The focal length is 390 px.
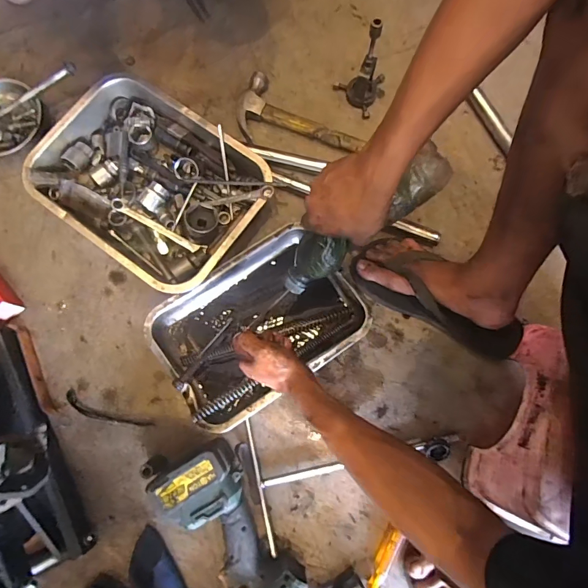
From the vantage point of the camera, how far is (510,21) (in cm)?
25.7

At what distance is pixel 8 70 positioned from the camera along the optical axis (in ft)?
2.50

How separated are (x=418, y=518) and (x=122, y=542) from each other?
0.46 meters

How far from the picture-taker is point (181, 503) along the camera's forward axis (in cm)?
51.6

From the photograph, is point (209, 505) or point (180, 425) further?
point (180, 425)

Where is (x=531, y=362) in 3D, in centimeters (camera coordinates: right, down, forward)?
(33.7, 9.7, 55.5)

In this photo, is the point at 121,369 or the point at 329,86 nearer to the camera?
the point at 121,369

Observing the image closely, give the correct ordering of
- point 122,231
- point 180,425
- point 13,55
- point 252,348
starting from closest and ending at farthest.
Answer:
point 252,348 → point 180,425 → point 122,231 → point 13,55

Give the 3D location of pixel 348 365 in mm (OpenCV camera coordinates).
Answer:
(87, 114, 619)

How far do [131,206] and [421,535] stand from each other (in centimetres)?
60.9

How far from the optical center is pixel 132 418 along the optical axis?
606 millimetres

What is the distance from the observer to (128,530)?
0.58 metres

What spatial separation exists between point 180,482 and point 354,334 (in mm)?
315

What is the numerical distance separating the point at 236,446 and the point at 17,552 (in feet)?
1.05

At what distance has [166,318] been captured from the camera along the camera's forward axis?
616mm

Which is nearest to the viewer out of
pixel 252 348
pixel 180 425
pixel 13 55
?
pixel 252 348

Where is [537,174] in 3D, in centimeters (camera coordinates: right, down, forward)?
(20.5, -10.1, 32.9)

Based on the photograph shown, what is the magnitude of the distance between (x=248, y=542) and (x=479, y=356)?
1.439 feet

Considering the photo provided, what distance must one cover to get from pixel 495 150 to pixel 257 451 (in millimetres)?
651

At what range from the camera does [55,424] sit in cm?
61.0

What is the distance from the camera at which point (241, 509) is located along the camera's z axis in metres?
0.54

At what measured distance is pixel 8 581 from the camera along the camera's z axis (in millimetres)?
416

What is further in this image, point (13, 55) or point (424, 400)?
point (13, 55)
